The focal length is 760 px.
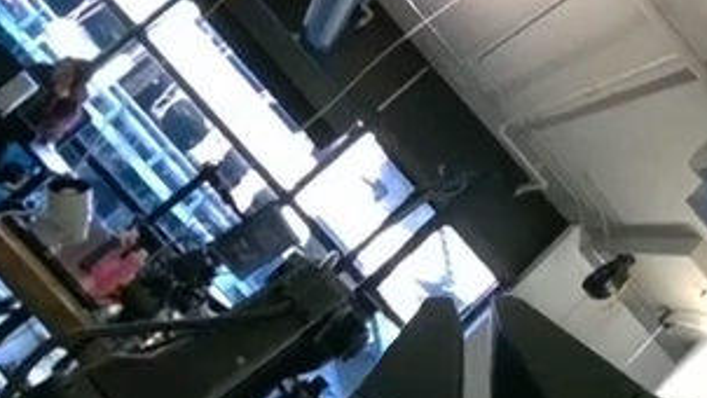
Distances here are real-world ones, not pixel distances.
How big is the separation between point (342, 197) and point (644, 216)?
173.3 cm

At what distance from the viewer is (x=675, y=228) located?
4.021 metres

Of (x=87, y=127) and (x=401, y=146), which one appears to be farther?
(x=401, y=146)

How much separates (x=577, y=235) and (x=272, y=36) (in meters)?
2.225

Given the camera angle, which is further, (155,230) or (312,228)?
(312,228)

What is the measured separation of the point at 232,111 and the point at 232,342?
3917mm

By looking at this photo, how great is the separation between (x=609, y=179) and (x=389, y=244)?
4.257 ft

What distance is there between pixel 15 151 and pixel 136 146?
594 millimetres

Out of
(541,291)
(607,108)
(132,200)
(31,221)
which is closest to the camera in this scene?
(31,221)

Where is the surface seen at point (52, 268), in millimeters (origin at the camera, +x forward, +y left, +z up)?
(1875, 722, -167)

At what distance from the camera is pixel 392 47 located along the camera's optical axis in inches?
181.91

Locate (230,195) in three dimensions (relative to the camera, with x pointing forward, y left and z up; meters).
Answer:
(4.254, 0.673, 0.018)

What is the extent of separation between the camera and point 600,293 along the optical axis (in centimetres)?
446.8

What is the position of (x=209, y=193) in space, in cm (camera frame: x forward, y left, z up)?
(412.7, 76.5, 3.0)

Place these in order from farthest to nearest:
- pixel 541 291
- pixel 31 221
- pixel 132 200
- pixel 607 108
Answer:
pixel 541 291 > pixel 132 200 > pixel 607 108 > pixel 31 221

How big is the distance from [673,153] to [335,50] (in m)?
2.006

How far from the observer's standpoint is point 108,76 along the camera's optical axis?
13.469ft

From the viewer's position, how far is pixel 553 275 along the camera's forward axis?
4586mm

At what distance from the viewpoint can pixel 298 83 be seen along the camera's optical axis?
4404mm

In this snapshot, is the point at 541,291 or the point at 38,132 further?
the point at 541,291

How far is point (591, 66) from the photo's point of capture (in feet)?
11.948

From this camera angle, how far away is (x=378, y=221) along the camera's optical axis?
4.512 m

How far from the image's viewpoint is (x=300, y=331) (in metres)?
0.490
